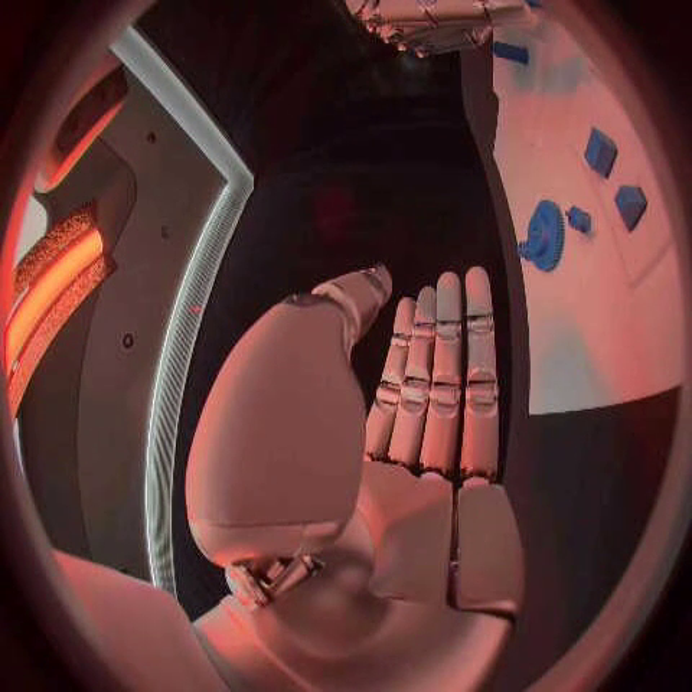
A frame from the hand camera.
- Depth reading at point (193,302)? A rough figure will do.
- About 1.09 m
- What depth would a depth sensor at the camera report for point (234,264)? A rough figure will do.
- About 1.16 m
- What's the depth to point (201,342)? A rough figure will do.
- About 1.11 m
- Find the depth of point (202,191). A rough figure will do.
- About 1.08 m
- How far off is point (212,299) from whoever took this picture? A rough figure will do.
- About 1.17 m
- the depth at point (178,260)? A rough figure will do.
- About 1.00 m
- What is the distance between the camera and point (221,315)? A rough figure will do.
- About 1.08 m
